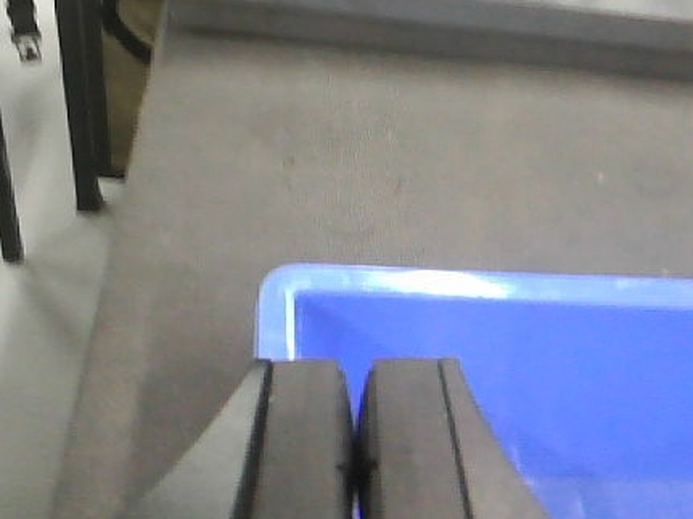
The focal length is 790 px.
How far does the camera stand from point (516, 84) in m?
0.854

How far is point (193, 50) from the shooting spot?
32.17 inches

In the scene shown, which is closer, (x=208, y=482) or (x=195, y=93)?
(x=208, y=482)

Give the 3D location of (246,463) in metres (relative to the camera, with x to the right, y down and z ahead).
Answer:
(-0.011, 0.022, 0.088)

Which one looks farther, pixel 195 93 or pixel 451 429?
pixel 195 93

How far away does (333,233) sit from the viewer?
0.661 metres

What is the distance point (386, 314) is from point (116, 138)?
53.99 inches

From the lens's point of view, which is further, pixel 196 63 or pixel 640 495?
pixel 196 63

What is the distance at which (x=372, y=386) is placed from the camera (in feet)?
0.338

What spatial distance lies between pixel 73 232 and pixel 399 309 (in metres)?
1.470

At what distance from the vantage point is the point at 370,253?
2.127ft

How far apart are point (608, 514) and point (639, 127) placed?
458mm

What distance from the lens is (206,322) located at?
0.584 m

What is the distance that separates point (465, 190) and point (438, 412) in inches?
25.08

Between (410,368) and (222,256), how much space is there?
0.535m

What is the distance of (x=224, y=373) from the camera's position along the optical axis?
55.5 centimetres

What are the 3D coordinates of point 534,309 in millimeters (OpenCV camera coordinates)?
(93, 24, 395)

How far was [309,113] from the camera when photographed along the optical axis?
77.1 cm

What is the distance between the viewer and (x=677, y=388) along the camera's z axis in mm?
449

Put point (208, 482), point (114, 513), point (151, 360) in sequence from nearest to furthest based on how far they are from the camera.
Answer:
point (208, 482)
point (114, 513)
point (151, 360)

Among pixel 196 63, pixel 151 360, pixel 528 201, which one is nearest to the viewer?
pixel 151 360

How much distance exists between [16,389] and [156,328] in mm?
996

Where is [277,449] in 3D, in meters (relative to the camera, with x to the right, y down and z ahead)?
(-0.008, 0.021, 0.091)
